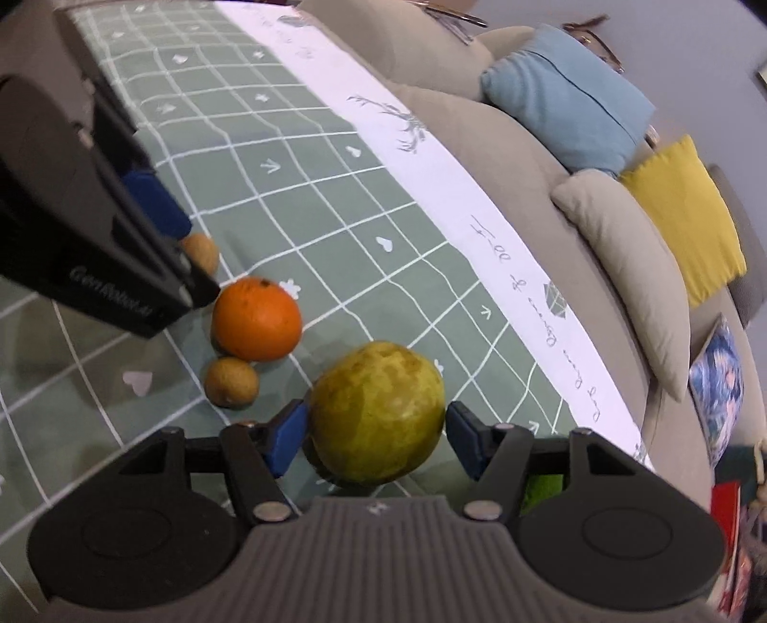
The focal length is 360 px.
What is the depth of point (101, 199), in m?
0.063
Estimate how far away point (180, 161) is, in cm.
19.5
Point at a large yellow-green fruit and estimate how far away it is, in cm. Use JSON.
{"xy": [377, 409], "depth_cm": 14.2}
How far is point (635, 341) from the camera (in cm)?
51.8
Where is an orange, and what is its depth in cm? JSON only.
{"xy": [257, 318], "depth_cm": 15.0}
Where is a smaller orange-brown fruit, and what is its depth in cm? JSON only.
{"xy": [230, 379], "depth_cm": 14.7}
